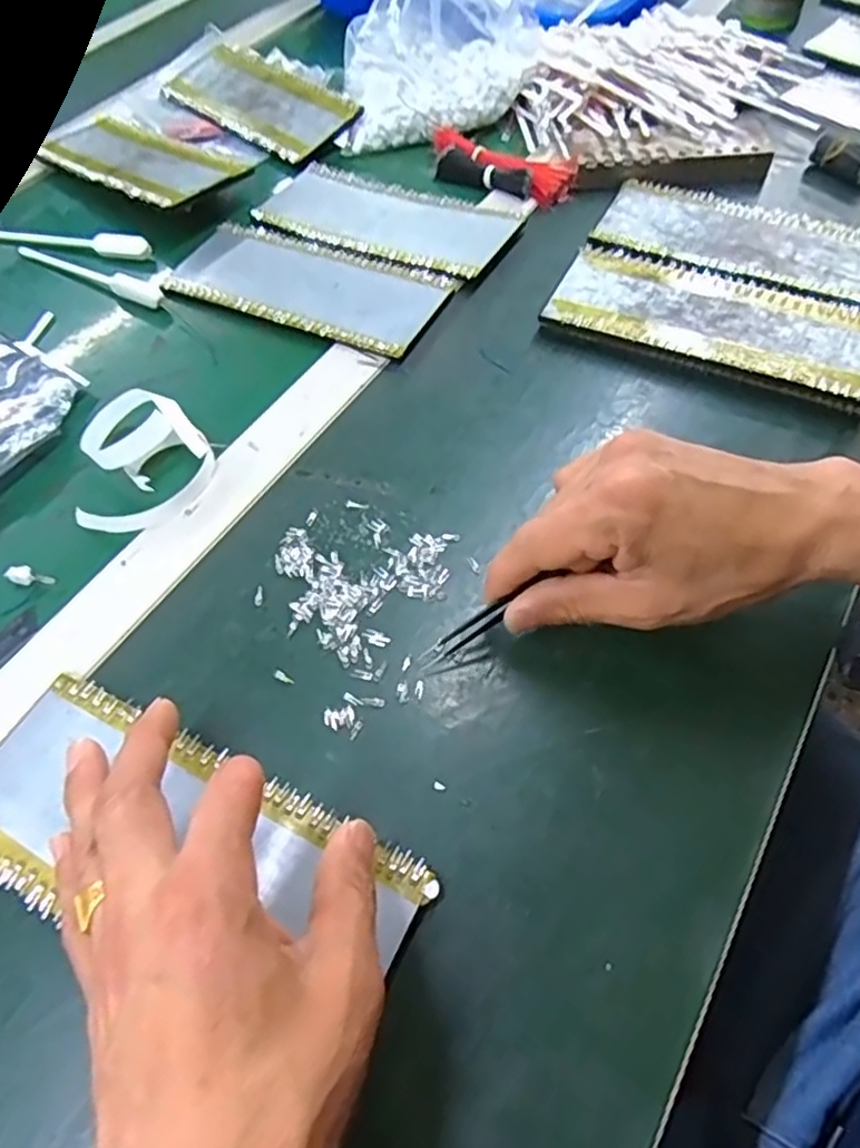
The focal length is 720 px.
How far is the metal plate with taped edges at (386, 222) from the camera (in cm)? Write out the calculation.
Edge pixels: (274, 191), (500, 251)
True size ≈ 18.0 cm
Apparent size = √((500 - 274)² + (251 - 191)²) = 234 px
Distance from the camera = focal length × true size / apparent size = 720 × 18.0 / 234 = 55.4 cm
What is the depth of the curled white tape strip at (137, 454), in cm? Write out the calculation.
Edge pixels: (137, 388), (137, 533)
True size ≈ 8.2 cm
Apparent size = 533 - 388 = 145 px
Distance from the camera = focal length × true size / apparent size = 720 × 8.2 / 145 = 40.7 cm
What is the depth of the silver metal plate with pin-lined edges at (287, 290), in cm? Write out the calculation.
Edge pixels: (191, 253), (427, 324)
True size ≈ 17.4 cm
Apparent size = √((427 - 191)² + (324 - 253)²) = 246 px
Distance from the camera = focal length × true size / apparent size = 720 × 17.4 / 246 = 50.9 cm
